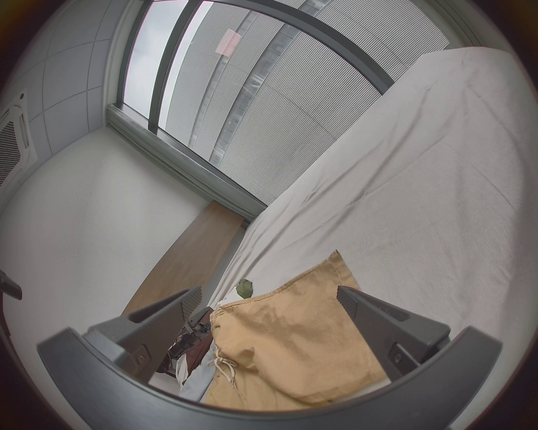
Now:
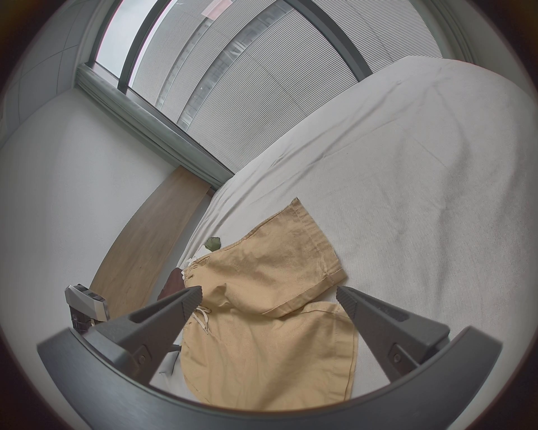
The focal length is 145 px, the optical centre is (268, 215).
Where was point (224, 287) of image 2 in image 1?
[252, 352]
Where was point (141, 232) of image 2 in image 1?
[175, 266]
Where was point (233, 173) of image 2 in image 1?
[265, 205]
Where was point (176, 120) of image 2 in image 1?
[208, 156]
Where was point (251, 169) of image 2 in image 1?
[284, 202]
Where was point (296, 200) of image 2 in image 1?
[336, 254]
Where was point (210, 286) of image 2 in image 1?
[237, 343]
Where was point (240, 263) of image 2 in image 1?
[271, 324]
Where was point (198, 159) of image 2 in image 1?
[231, 194]
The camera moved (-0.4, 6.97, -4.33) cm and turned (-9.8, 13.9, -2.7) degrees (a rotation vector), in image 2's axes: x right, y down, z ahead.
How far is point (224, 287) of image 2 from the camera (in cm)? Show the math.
Same point in image 1: (252, 352)
Lens distortion: too large to triangulate
Depth ≈ 29.4 cm
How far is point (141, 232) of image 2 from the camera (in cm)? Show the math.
Same point in image 1: (175, 266)
Lens distortion: too large to triangulate
Depth ≈ 84.2 cm
